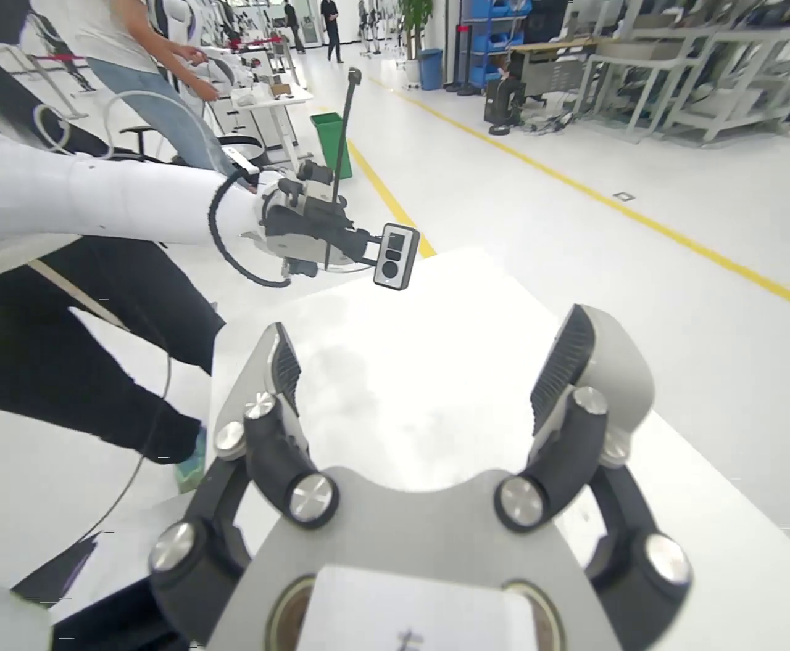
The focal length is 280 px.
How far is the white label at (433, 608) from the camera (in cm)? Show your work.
True size: about 3.6 cm
Endpoints: (308, 608), (531, 608)
Size in the image = 531 - 308 = 223 px
Depth = focal length * true size / size in the image = 280 * 3.6 / 223 = 4.5 cm
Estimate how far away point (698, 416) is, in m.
1.073
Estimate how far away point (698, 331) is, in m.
1.330
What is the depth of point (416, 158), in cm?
292.7
